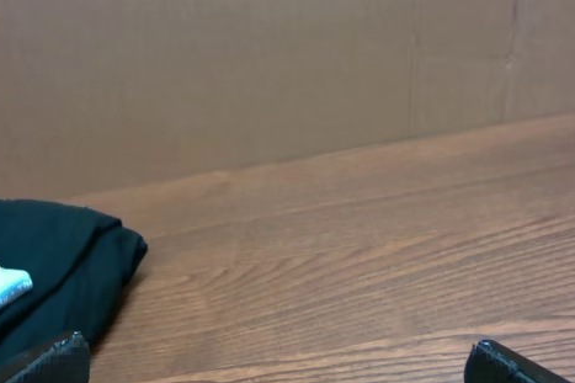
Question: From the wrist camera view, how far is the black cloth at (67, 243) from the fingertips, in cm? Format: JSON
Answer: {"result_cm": 31.3}

